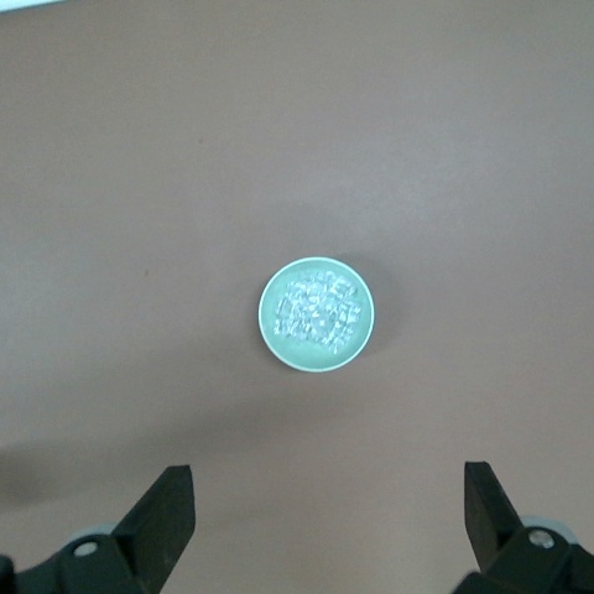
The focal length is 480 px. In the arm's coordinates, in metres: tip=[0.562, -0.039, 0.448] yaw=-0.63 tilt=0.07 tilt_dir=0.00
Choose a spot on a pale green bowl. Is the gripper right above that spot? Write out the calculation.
Pale green bowl: pixel (312, 358)
Where the gripper would land: (327, 322)
Error right in the image: about -0.019 m
Error up in the image: about -0.041 m
Image right, in the arm's axes = (cos(yaw), sin(yaw)) = (cos(-0.63), sin(-0.63)) = (0.808, -0.589)
Image up, in the arm's axes = (-sin(yaw), cos(yaw)) = (0.589, 0.808)
Move = error right * image right + error up * image up = -0.019 * (0.808, -0.589) + (-0.041) * (0.589, 0.808) = (-0.040, -0.022) m
Goal = tip + move = (0.562, -0.039) + (-0.040, -0.022) = (0.522, -0.061) m
Distance to move = sqrt((-0.040)^2 + (-0.022)^2) = 0.046 m
Lined up (within 0.02 m)? 0.046 >= 0.02, so no
